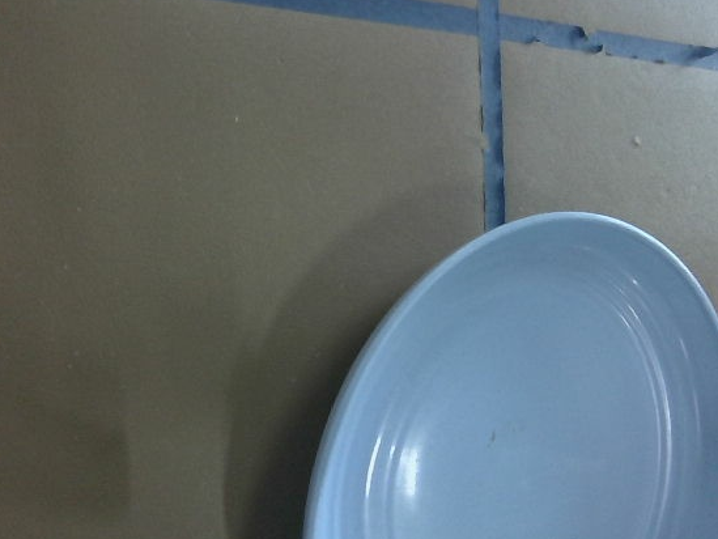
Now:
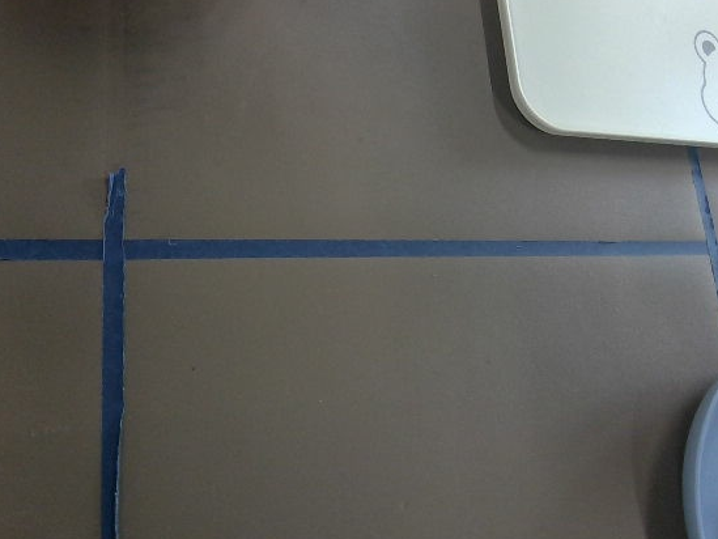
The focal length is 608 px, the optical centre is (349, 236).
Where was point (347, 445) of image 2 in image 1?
out of view
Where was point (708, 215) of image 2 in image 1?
out of view
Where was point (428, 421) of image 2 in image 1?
out of view
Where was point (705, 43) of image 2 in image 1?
out of view
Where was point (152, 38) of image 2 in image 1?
out of view
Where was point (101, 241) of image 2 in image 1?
out of view
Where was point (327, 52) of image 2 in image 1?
out of view
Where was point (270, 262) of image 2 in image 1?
out of view
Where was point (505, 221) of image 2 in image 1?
out of view
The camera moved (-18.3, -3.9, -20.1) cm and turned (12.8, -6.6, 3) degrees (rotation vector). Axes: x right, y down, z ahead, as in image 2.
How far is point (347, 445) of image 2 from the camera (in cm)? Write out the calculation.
Same point in image 1: out of view, so can't triangulate
Depth by eye ≈ 30.9 cm
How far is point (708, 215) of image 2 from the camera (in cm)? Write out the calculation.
Same point in image 1: out of view, so can't triangulate
Depth by eye ≈ 43.9 cm
